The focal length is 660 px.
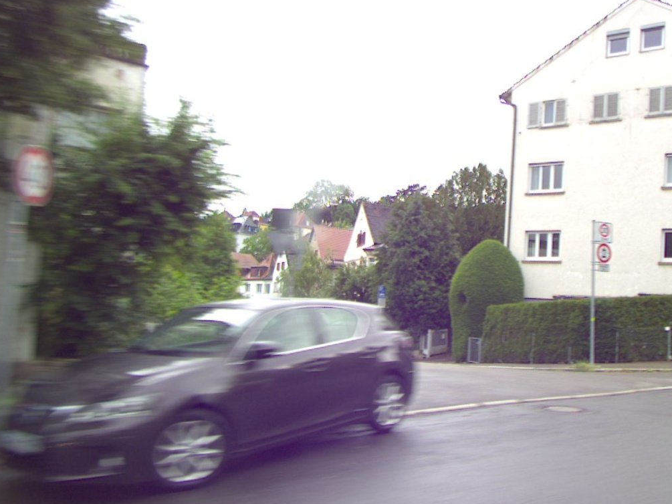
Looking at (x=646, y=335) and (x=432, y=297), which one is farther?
(x=432, y=297)

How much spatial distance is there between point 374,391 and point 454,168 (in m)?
38.3

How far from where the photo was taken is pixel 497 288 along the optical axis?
27743 millimetres

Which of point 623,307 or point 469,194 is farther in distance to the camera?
point 469,194

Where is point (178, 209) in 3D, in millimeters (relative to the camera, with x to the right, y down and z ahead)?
(-2587, -664, 11340)

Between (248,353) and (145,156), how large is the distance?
6.36 m

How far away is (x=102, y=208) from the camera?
38.5 ft

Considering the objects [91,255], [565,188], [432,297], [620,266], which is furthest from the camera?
[432,297]

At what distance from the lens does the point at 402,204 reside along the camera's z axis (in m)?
39.5

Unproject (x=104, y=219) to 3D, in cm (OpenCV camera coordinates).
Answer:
(-373, -50, 1122)

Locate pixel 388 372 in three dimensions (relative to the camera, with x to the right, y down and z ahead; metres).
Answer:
(0.59, 1.31, 7.33)

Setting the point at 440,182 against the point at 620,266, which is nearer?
the point at 620,266

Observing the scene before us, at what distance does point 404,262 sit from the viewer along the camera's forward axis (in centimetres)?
3332

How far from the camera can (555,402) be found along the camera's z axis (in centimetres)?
866

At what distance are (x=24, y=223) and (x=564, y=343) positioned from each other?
662 inches

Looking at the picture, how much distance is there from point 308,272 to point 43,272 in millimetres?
58630

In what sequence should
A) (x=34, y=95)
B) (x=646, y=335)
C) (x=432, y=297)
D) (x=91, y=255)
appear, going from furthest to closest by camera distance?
1. (x=432, y=297)
2. (x=646, y=335)
3. (x=91, y=255)
4. (x=34, y=95)

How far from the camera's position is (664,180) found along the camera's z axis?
25.6 meters

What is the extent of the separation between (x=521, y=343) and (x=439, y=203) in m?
20.9

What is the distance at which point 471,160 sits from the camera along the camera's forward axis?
43.9 meters

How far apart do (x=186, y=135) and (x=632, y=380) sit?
904cm

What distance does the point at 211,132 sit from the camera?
10.6m

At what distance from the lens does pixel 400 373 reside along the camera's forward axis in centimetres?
730
